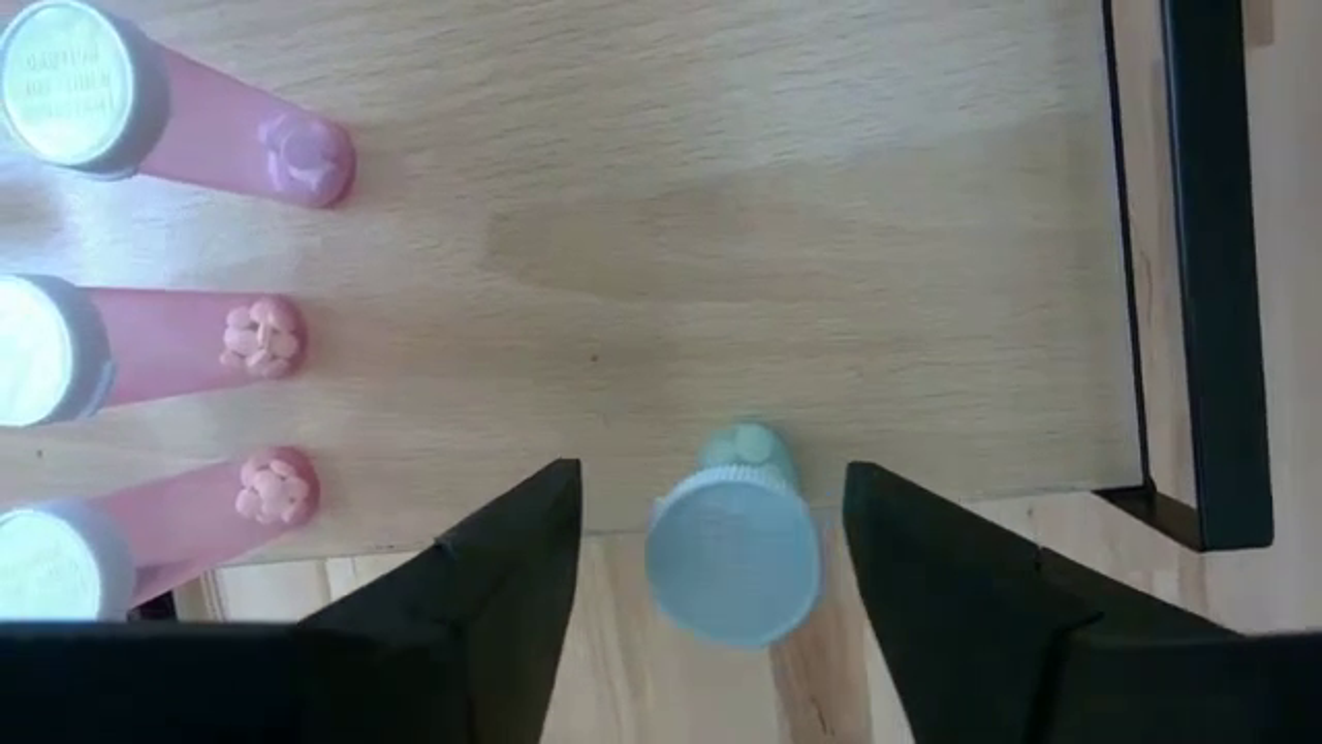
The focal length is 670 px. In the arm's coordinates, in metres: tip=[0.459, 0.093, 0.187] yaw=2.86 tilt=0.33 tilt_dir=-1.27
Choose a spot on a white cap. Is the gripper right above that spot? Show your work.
White cap: at (56, 368)
Where the gripper would land: (727, 494)
Gap right in the image ≈ -0.113 m
Gap up in the image ≈ 0.020 m
Image right, in the arm's axes = (cos(yaw), sin(yaw)) = (cos(2.86), sin(2.86)) = (-0.961, 0.278)
Image up, in the arm's axes = (-sin(yaw), cos(yaw)) = (-0.278, -0.961)
Move = gap right * image right + gap up * image up = -0.113 * (-0.961, 0.278) + 0.020 * (-0.278, -0.961) = (0.103, -0.051) m
New position = tip + move = (0.459, 0.093) + (0.103, -0.051) = (0.562, 0.042) m
Length of the move = sqrt(0.103^2 + (-0.051)^2) = 0.115 m
Lined up (within 0.02 m)? 0.115 >= 0.02, so no
